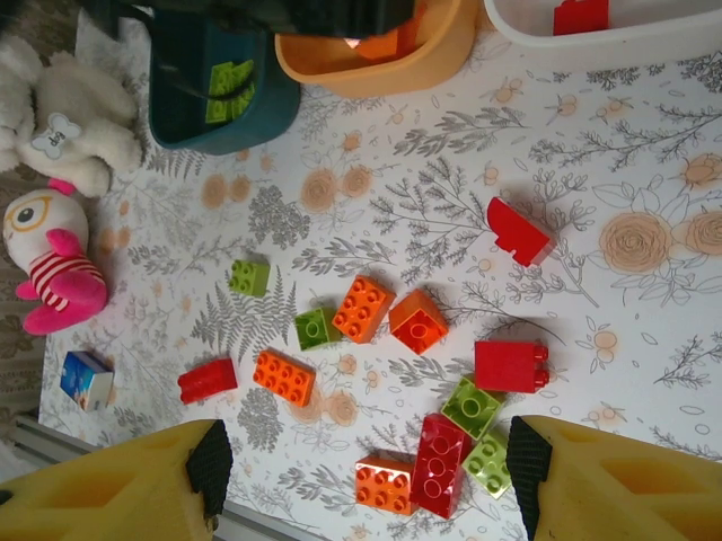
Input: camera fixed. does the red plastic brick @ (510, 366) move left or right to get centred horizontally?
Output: left
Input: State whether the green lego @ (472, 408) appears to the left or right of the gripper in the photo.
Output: right
